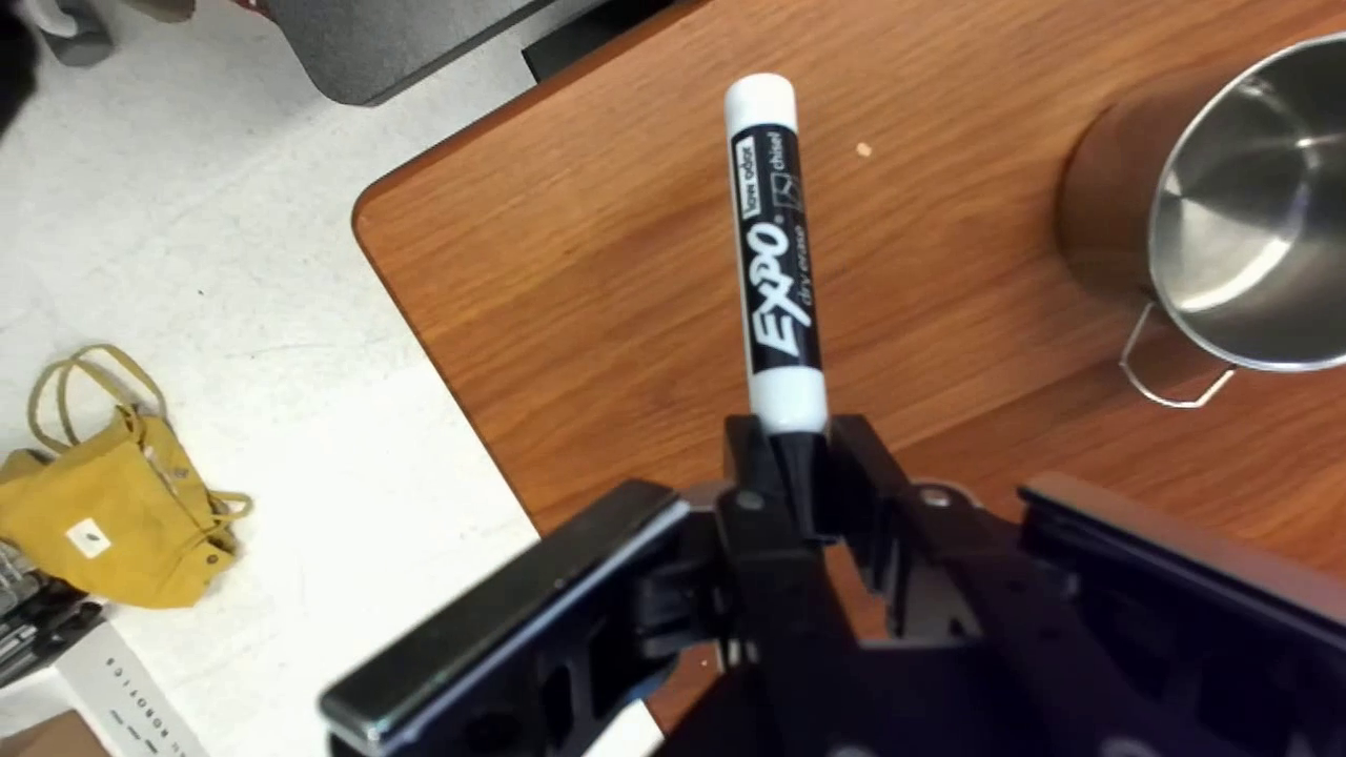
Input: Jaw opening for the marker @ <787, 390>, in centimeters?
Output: 1.6 centimeters, roughly.
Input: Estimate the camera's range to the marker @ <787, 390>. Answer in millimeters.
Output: Around 165 millimeters.
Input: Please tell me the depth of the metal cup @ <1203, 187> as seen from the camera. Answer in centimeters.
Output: Maybe 28.0 centimeters.
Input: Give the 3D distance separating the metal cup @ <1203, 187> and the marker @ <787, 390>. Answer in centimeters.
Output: About 21.6 centimeters apart.
